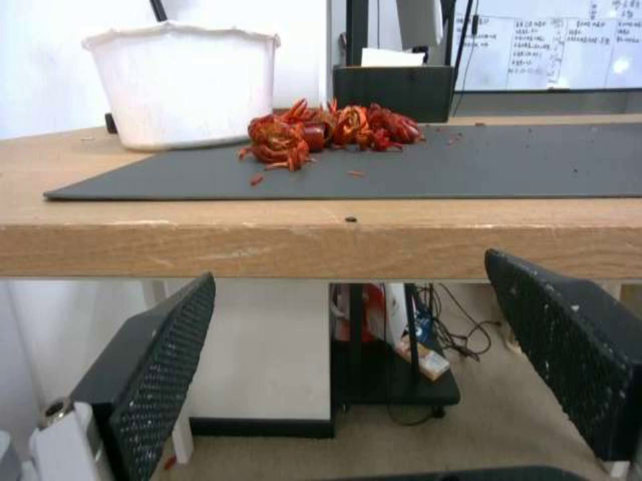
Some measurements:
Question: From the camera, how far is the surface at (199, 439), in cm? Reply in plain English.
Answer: Seen from the camera, the surface at (199, 439) lies at a depth of 104.9 cm.

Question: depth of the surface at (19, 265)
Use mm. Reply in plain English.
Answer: The depth of the surface at (19, 265) is 171 mm.

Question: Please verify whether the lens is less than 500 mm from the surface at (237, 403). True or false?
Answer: False.

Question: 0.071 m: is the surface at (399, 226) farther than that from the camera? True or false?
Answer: True.

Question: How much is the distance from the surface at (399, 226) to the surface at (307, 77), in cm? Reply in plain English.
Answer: Measured point to point, the surface at (399, 226) and the surface at (307, 77) are 64.3 cm apart.

